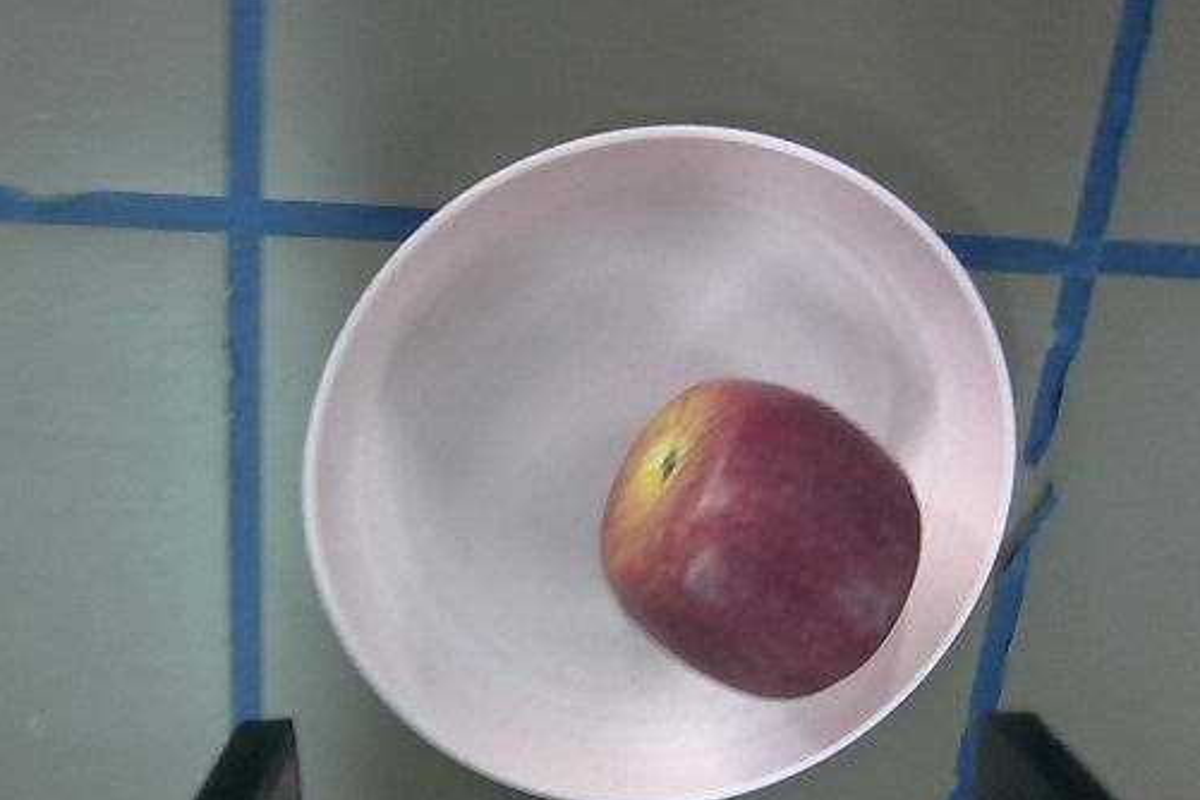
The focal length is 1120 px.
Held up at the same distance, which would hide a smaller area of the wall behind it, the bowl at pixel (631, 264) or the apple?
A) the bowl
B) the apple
B
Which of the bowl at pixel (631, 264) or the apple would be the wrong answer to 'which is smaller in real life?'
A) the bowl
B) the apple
A
